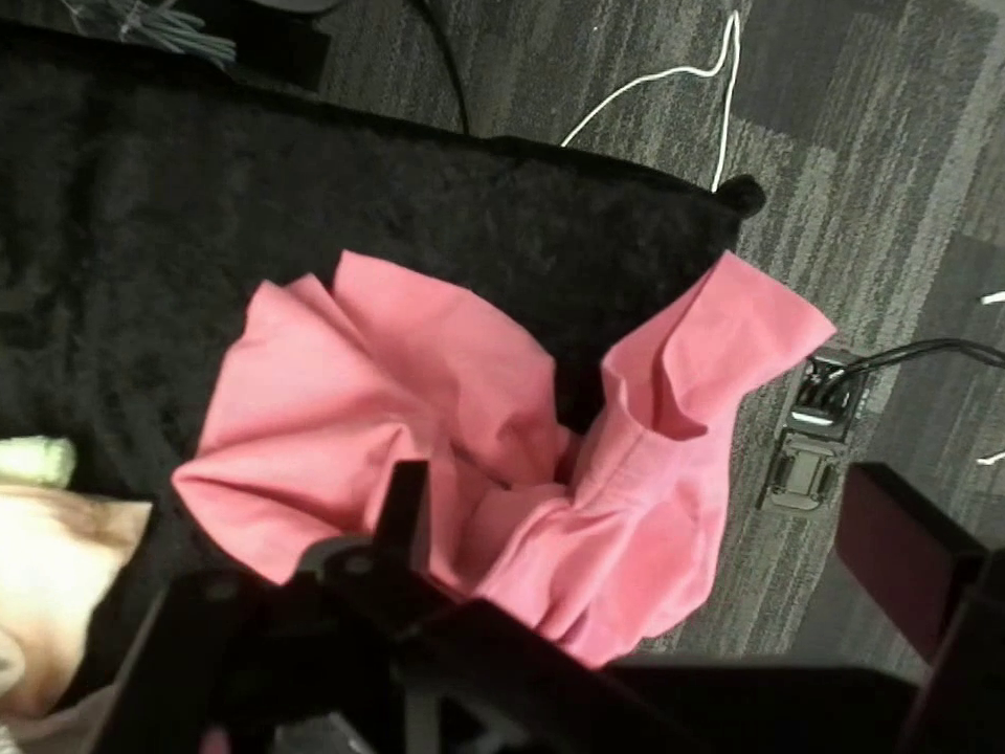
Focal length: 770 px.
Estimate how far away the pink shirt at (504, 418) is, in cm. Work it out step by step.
Real size ~ 17.4 cm
Edge pixels: (232, 347), (727, 476)
Apparent size = sqrt((727 - 232)**2 + (476 - 347)**2) = 512 px
Depth = focal length * real size / apparent size = 770 * 17.4 / 512 = 26.2 cm
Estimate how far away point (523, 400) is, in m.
0.282
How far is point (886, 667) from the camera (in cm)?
164.1
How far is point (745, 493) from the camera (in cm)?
143.0
